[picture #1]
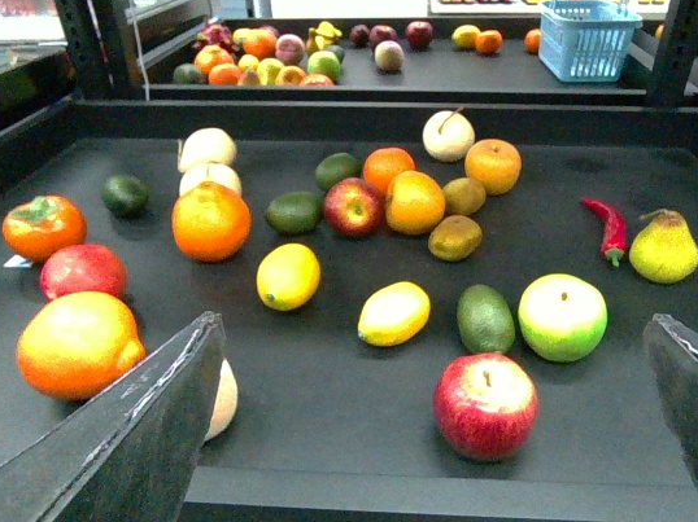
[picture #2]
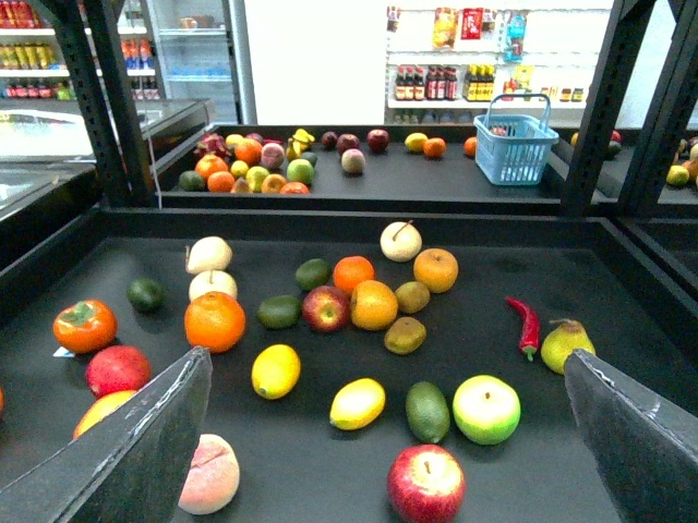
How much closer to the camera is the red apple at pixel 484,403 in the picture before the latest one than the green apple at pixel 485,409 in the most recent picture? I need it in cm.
13.9cm

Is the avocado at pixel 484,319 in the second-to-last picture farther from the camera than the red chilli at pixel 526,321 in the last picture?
no

